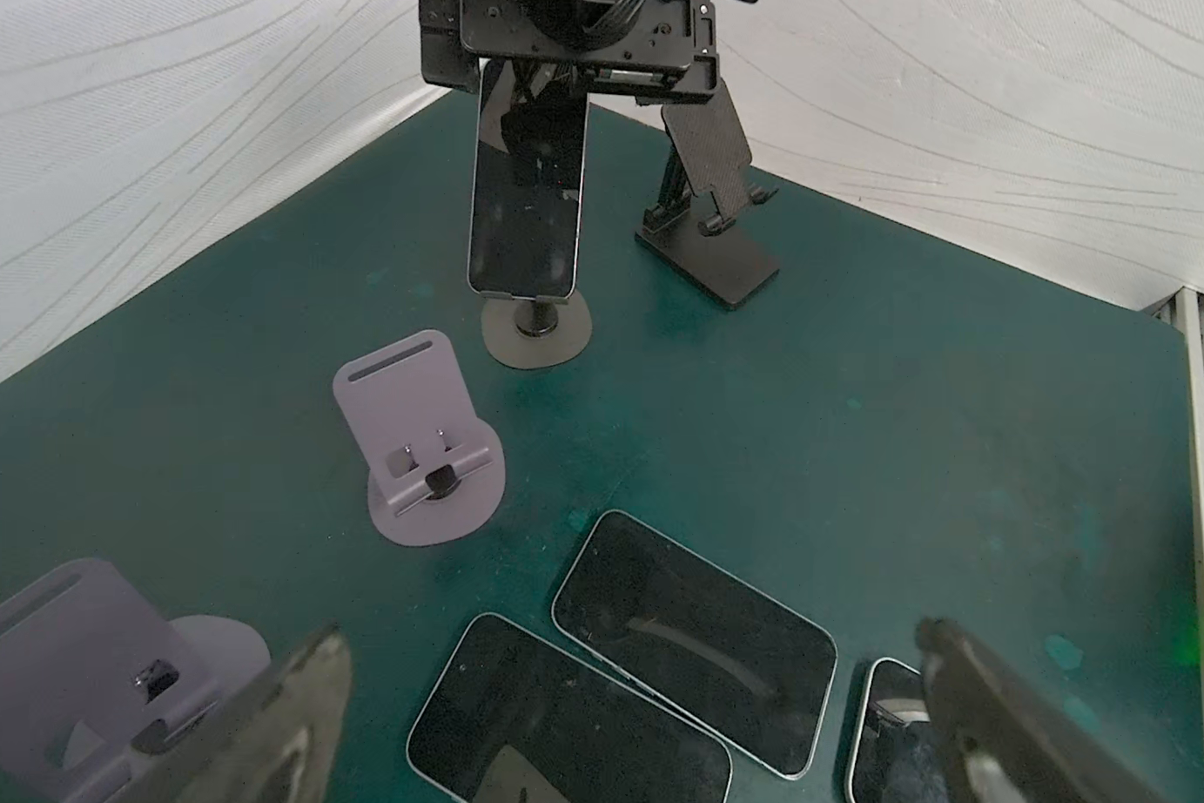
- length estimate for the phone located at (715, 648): 14.8 cm
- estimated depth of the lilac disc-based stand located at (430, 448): 31.9 cm
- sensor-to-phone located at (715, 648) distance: 31.6 cm
